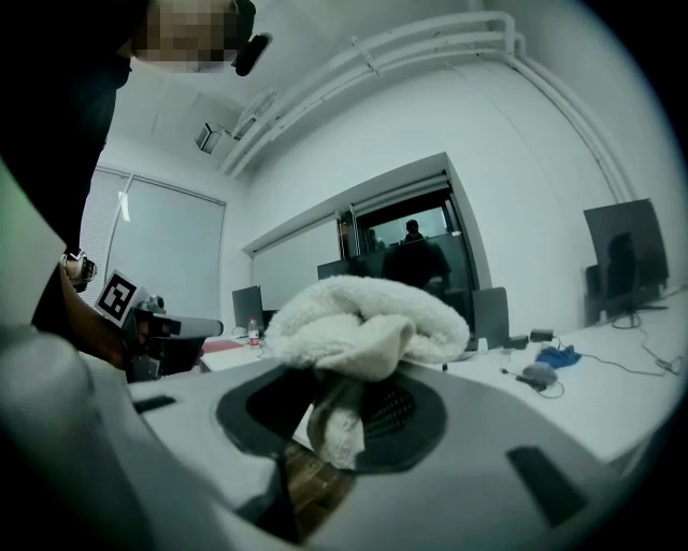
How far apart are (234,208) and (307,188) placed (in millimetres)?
1213

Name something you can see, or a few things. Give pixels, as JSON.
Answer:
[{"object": "bunched white cloth", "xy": [366, 312]}]

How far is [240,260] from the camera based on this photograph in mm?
1810

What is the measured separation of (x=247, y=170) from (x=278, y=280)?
1817 millimetres

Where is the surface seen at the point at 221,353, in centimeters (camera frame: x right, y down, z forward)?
(-74.0, 52.0, 86.2)

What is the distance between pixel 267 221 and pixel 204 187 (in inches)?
38.53

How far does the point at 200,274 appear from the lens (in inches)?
55.32

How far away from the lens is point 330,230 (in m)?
1.268

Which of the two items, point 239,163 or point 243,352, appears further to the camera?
point 239,163

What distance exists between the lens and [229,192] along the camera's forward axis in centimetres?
175.7

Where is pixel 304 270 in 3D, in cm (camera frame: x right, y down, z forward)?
(-27.3, -2.3, 138.2)

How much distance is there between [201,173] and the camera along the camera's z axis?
1430 mm

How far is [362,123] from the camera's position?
101.8cm

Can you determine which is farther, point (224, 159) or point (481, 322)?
point (224, 159)

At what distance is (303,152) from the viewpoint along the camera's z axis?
4.523ft

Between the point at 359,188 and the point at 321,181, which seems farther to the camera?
the point at 321,181

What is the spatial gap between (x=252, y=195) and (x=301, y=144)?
3.075ft

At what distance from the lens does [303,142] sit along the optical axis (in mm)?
1408
